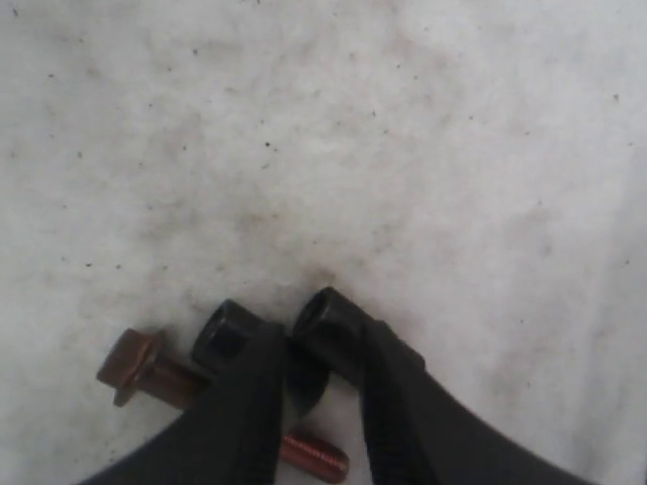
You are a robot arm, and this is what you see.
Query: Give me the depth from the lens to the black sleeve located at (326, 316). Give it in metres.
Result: Close to 0.124m.
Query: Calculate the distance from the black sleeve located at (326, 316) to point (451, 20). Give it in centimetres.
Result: About 8.4cm, straight-line.
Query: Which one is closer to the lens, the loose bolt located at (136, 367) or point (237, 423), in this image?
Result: Point (237, 423), I think.
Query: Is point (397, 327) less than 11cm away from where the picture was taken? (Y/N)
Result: N
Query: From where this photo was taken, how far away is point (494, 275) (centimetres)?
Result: That's 14.5cm.
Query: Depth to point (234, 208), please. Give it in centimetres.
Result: 13.2cm from the camera.
